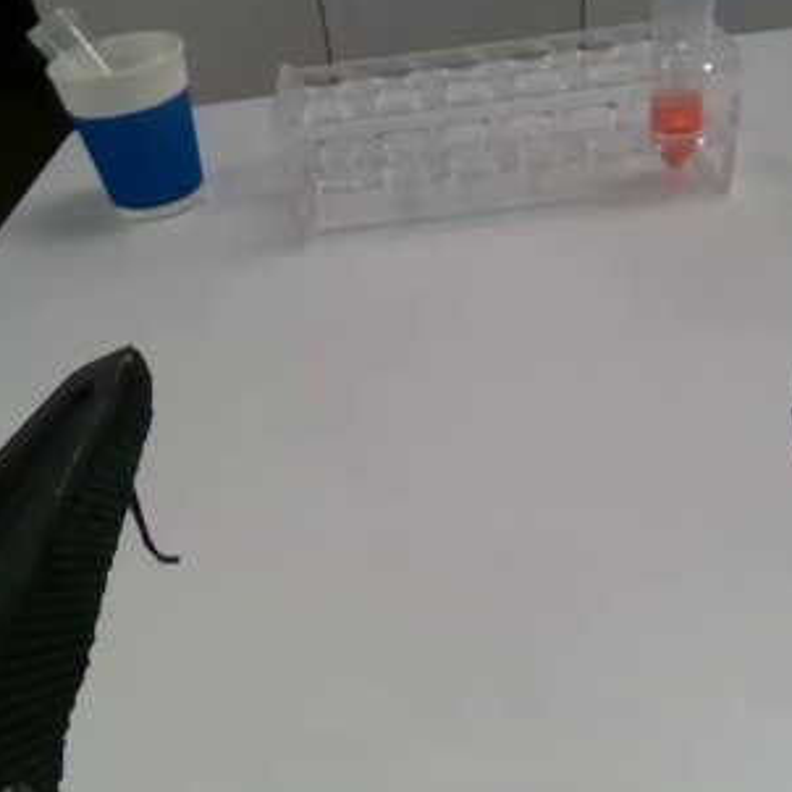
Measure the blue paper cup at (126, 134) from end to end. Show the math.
Real size ~ 10.9 cm
Endpoints: (112, 38), (140, 220)
Apparent size = sqrt((140 - 112)**2 + (220 - 38)**2) = 184 px
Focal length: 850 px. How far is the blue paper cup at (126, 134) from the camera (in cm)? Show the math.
Depth = focal length * real size / apparent size = 850 * 10.9 / 184 = 50.4 cm
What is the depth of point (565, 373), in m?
0.36
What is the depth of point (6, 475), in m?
0.09
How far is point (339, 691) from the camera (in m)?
0.26
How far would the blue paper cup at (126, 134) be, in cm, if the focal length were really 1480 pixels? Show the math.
Depth = focal length * real size / apparent size = 1480 * 10.9 / 184 = 87.7 cm
